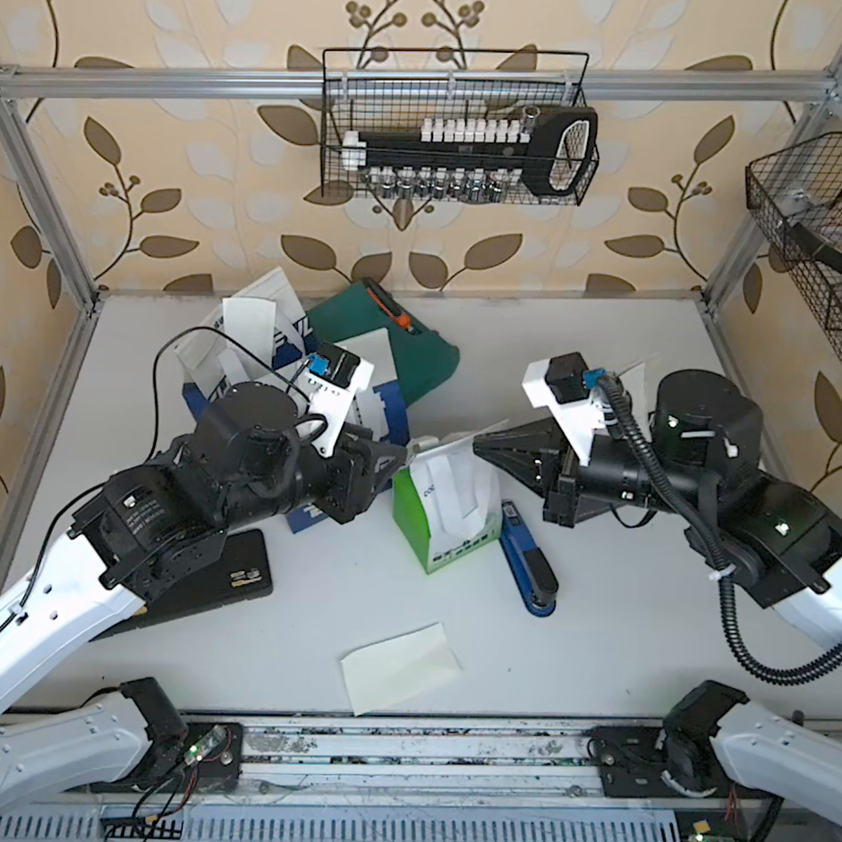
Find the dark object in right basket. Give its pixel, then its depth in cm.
(803, 239), 77.4 cm
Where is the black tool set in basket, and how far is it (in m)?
(552, 149), 0.854 m
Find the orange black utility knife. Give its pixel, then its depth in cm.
(373, 288), 110.2 cm
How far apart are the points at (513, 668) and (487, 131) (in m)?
0.67
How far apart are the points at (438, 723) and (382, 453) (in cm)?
41.7
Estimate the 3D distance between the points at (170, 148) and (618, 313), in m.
0.84
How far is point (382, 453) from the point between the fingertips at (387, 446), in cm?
6.8
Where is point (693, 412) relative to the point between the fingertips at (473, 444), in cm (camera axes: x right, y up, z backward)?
13.5, 4.2, 14.6
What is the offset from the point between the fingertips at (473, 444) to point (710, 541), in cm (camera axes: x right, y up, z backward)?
15.1, -5.4, 13.9
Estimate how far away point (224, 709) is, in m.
0.80
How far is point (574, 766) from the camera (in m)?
0.76
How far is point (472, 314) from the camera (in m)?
1.21
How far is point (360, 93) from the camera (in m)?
0.93
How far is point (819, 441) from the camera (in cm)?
98.7
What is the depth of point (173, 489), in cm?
48.2
